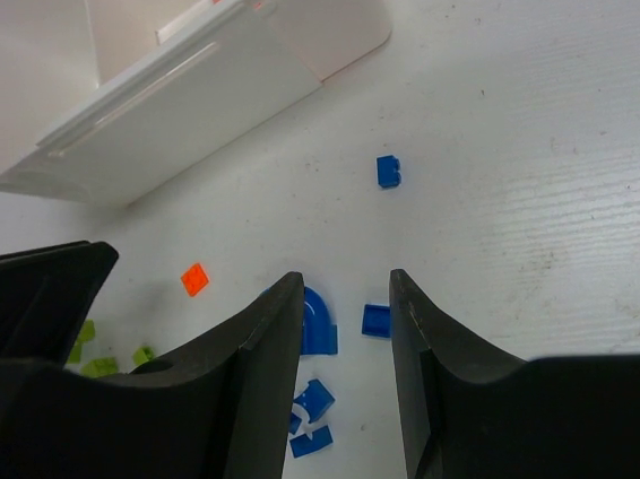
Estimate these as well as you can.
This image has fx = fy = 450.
- If the picture were mirrored top-to-bottom, would the single blue brick located at column 389, row 172 then sit nearer the bottom edge than the orange brick located at column 195, row 279?
- yes
- If the picture loses rows of pixels from its top, does the orange brick located at column 195, row 279 outlast the single blue brick located at column 389, row 172?
- yes
- Seen from the camera, to align the gripper with the orange brick located at column 195, row 279, should I move the gripper right or left?
- left
- If the orange brick located at column 195, row 279 and the single blue brick located at column 389, row 172 got mixed up and traded places, where would the single blue brick located at column 389, row 172 sit relative to the orange brick located at column 195, row 279 afterward, right or left?
- left
